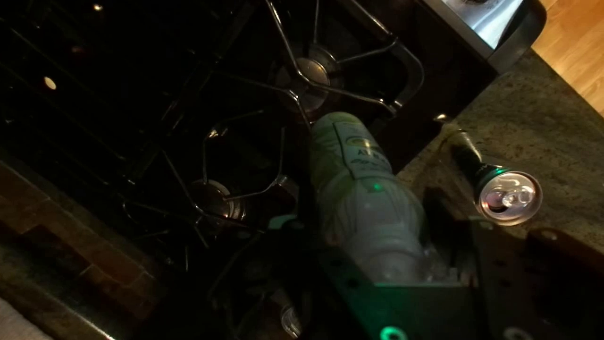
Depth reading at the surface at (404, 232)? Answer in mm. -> Looks like 131 mm.
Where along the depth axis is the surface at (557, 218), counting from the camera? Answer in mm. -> Depth: 476 mm.
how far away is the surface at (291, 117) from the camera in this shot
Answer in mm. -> 444 mm from the camera.
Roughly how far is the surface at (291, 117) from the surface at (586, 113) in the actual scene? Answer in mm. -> Around 365 mm.
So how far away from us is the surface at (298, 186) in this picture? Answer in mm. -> It's 486 mm away.
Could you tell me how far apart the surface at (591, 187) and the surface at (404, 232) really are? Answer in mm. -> Just about 471 mm.
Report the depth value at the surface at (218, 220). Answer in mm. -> It's 502 mm away.
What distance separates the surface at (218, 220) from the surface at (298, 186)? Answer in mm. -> Around 128 mm, point to point.
